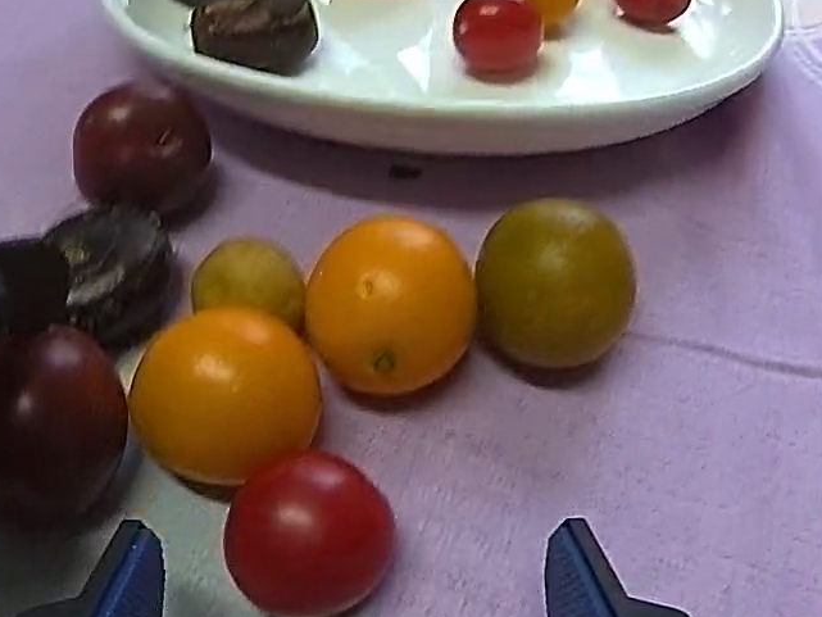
Suppose the dark fruit near (x=28, y=413) gets nudged to the left in the picture; would it end up more centred?
no
If a text caption were centered exactly between the red tomato near (x=305, y=529) and the dark fruit near (x=28, y=413), on which side of the caption would the red tomato near (x=305, y=529) be: left or right?
right
Suppose the picture is shown in a mirror. Does the plate near (x=584, y=107) then appear on the left?
yes
In a left-to-right mirrored copy of this picture, which half holds the part of the plate near (x=584, y=107): left or right?
left
In a Cartesian frame with y pointing up over the image, would subtracting the y of the smooth orange citrus fruit near (x=391, y=286) from the y of the dark fruit near (x=28, y=413) give a negative or positive number?
negative
